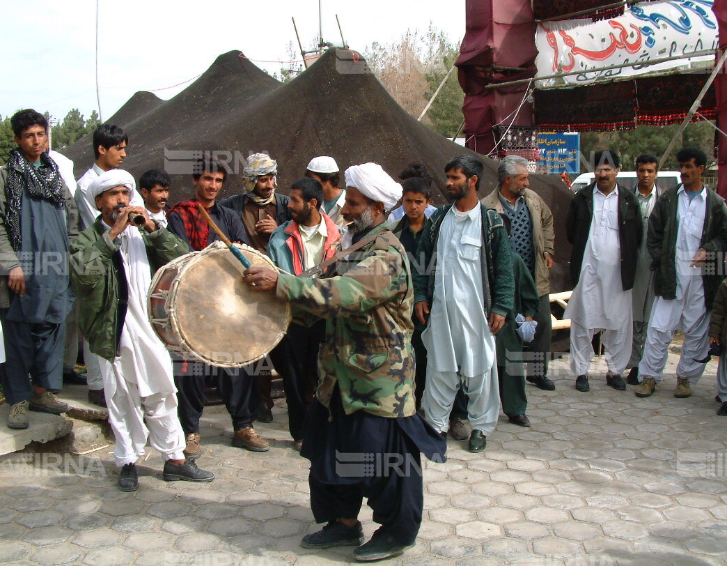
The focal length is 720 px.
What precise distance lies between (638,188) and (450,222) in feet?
9.54

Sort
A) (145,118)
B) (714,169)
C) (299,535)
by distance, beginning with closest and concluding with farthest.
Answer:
(299,535) < (145,118) < (714,169)

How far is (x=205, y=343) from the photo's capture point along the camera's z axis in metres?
3.15

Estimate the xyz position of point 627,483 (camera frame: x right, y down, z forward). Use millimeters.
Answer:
(1609, 1217, 4351)

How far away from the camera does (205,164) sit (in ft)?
16.7

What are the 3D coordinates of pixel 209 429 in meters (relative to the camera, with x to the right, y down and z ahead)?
(-1.17, 1.10, 5.50)

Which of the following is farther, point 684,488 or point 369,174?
point 684,488

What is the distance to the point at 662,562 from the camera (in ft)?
11.0

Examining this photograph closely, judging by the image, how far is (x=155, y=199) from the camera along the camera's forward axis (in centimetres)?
456

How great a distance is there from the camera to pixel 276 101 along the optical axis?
7738 mm

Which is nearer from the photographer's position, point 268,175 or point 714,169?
point 268,175

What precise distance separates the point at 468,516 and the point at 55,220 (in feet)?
10.4

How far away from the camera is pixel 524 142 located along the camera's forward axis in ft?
40.0

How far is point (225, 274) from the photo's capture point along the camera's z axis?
3.21 metres

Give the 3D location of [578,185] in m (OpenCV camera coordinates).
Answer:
(5.44, -2.48, 17.93)

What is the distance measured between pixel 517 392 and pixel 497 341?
0.47 m

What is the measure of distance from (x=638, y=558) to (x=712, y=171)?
19180 mm

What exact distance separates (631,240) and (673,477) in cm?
260

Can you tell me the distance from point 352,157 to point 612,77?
18.9 feet

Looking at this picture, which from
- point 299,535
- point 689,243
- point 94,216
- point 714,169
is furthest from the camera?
point 714,169

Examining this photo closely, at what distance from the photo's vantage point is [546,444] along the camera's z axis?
5124mm

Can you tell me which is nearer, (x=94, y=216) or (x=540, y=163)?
(x=94, y=216)

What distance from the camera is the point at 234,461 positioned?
4.81m
